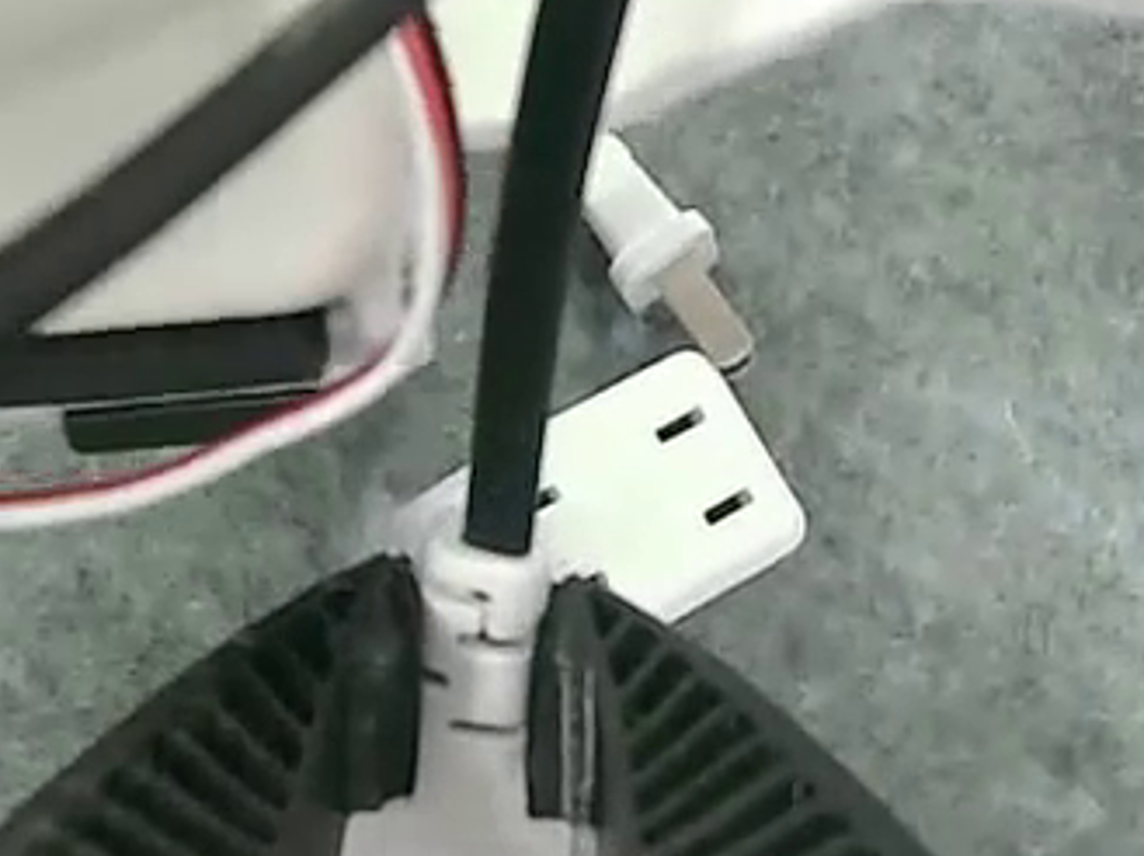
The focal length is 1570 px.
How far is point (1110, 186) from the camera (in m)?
0.245
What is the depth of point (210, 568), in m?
0.215
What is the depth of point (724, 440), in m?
0.215
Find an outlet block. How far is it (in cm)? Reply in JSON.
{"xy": [624, 488], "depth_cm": 21.2}
